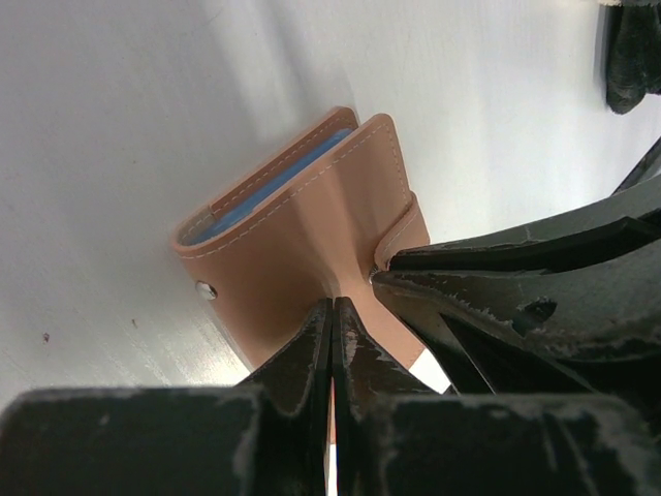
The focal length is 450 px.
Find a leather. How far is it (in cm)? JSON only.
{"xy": [328, 227], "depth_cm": 13.7}
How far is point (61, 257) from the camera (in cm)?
10.4
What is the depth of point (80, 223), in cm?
10.5
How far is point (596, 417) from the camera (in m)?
0.032
